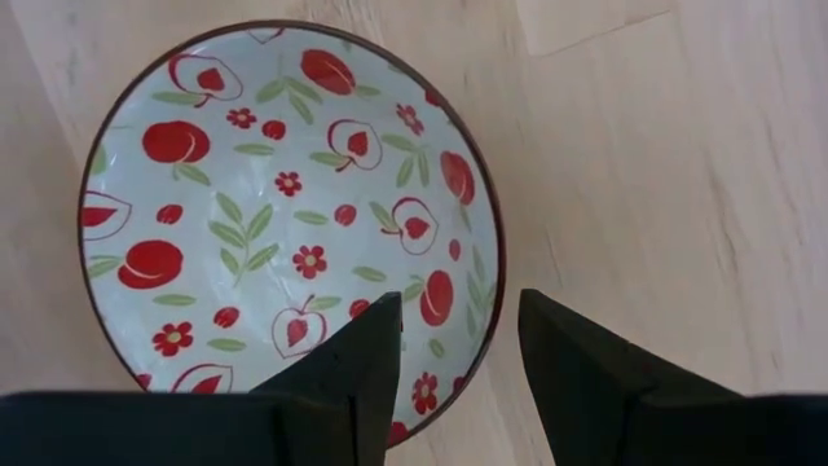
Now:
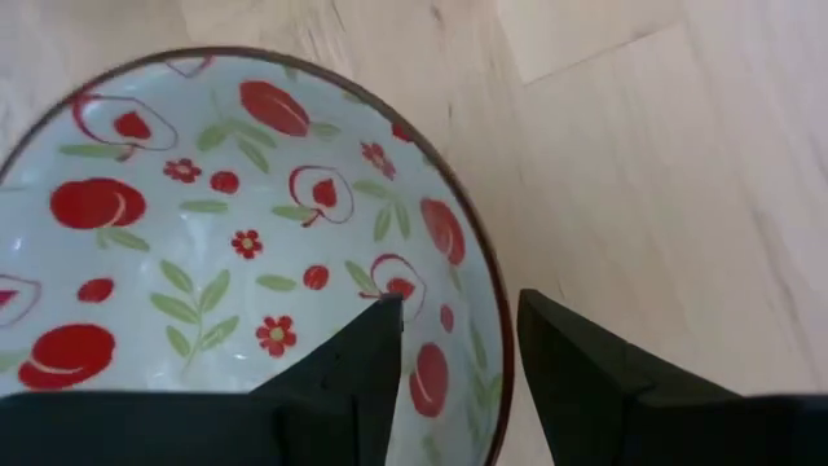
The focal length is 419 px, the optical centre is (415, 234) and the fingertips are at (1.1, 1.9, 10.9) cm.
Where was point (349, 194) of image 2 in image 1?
[379, 146]
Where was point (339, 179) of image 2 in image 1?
[371, 132]
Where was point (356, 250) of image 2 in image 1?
[380, 193]
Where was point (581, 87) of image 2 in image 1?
[579, 63]
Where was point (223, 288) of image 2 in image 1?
[266, 219]
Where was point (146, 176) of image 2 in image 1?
[213, 121]
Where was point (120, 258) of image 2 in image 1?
[188, 189]
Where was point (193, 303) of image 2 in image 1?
[242, 231]
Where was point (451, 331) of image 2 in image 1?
[457, 260]
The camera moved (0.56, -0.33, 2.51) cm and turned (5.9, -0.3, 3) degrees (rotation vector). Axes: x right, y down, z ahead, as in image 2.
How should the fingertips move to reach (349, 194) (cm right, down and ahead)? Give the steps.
Same point in image 1: (379, 146)
Lens distortion: small
With the camera's turn undone = (379, 146) rotated by (-5.9, 0.3, -3) degrees = (378, 192)
Parallax in x = 378 - 349 = 29 px
Pixels from centre = 378 - 415 = -37 px
Depth = (focal length * move right - pixels from centre * move ahead) / parallax = (419 * 0.56 - (-37) * 2.51) / 29 = (234.64 - (-92.87)) / 29 = 327.51 / 29 = 11.3 cm
Right of the camera = (x - centre x) * depth / focal length = (349 - 415) * 11.3 / 419 = -1.8 cm
Down from the camera = (y - centre y) * depth / focal length = (194 - 234) * 11.3 / 419 = -1.1 cm
Offset = (right, down, depth) - fingertips = (-1.8, -1.1, 11.3) - (1.1, 1.9, 10.9) = (-2.9, -3.0, 0.4) cm
Between the fingers? no
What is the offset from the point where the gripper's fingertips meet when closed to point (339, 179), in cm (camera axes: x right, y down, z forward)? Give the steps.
Same point in image 1: (371, 132)
Lens distortion: small
With the camera's turn undone = (371, 132) rotated by (-5.9, 0.3, -3) degrees = (370, 179)
Parallax in x = 370 - 339 = 31 px
Pixels from centre = 370 - 415 = -45 px
Depth = (focal length * move right - pixels from centre * move ahead) / parallax = (419 * 0.56 - (-45) * 2.51) / 31 = (234.64 - (-112.95)) / 31 = 347.59 / 31 = 11.2 cm
Right of the camera = (x - centre x) * depth / focal length = (339 - 415) * 11.2 / 419 = -2.0 cm
Down from the camera = (y - centre y) * depth / focal length = (179 - 234) * 11.2 / 419 = -1.5 cm
Offset = (right, down, depth) - fingertips = (-2.0, -1.5, 11.2) - (1.1, 1.9, 10.9) = (-3.1, -3.4, 0.3) cm
Between the fingers? no
